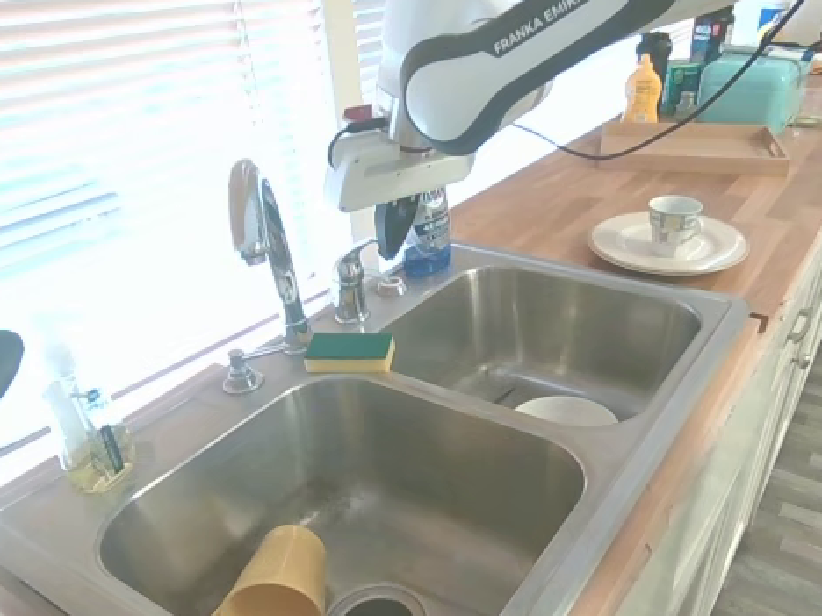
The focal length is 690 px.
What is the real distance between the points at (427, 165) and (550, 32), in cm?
28.5
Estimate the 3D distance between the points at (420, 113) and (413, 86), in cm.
2.2
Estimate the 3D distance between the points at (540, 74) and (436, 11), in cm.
15.8
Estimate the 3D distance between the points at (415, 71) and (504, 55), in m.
0.081
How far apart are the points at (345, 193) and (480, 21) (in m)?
0.217
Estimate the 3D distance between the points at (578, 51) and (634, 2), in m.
0.052
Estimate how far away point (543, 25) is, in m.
0.533
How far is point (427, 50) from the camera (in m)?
0.580
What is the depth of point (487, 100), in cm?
57.6
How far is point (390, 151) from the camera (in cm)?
74.2
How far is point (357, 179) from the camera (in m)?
0.736
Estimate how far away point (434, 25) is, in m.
0.649
